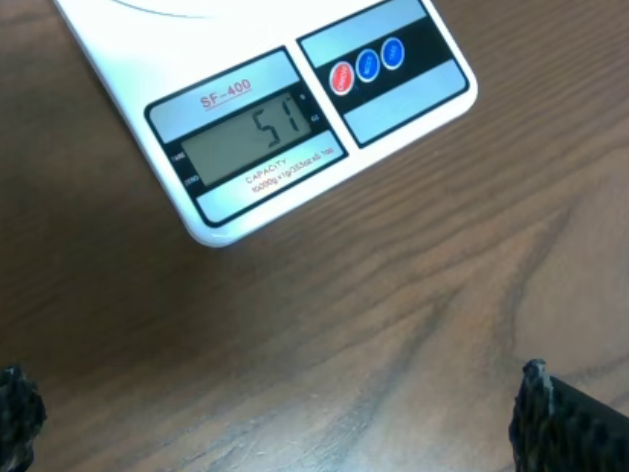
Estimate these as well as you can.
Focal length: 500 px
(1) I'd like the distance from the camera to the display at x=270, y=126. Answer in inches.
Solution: 8.0 inches
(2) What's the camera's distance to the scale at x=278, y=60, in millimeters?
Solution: 210 millimeters
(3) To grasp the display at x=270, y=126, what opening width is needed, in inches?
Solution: 0.8 inches
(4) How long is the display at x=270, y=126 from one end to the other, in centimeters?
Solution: 5.0 centimeters
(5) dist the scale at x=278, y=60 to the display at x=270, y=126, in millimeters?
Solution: 30 millimeters
